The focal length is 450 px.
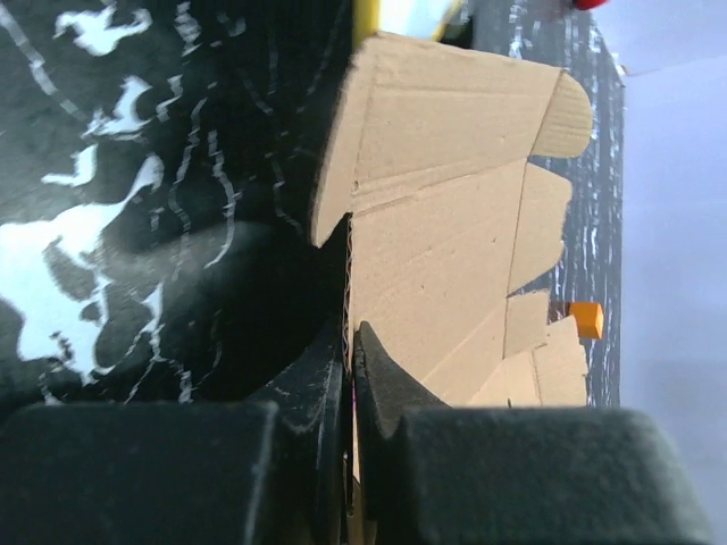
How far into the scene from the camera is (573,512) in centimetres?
2.9

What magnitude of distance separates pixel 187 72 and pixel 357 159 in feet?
0.179

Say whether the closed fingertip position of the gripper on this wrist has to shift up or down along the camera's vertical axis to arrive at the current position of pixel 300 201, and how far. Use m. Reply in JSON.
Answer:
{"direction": "up", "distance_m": 0.046}

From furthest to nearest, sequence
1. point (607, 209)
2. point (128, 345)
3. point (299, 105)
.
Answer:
point (607, 209) → point (299, 105) → point (128, 345)

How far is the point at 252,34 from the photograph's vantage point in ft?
0.471

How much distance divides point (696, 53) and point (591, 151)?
383 millimetres

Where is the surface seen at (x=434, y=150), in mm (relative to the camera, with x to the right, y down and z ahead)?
(29, -45, 162)

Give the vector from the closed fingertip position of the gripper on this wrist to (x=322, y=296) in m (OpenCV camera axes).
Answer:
(-0.011, -0.011, 0.021)

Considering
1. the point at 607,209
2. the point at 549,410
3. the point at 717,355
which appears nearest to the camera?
the point at 549,410

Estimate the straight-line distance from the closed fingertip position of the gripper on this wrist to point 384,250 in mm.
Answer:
31

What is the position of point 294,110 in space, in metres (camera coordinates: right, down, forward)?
(-0.022, -0.059, 0.158)

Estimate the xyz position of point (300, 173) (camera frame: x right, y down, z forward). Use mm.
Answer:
(-20, -37, 161)

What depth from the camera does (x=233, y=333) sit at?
139 millimetres

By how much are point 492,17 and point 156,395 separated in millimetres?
316

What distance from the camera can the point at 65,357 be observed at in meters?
0.102

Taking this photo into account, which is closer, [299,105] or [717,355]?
[299,105]

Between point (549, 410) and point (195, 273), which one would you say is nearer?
point (549, 410)

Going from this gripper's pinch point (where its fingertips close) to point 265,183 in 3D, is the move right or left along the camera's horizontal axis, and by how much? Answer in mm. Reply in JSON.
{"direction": "left", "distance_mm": 28}

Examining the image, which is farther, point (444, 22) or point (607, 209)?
point (607, 209)

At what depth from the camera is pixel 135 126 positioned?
114 millimetres

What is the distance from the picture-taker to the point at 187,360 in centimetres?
12.7

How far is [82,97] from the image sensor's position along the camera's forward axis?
0.343 ft

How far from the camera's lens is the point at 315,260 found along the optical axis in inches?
6.58

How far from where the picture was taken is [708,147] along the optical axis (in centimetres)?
73.3

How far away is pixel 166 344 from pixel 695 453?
0.907 metres

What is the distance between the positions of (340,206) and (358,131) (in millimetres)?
21
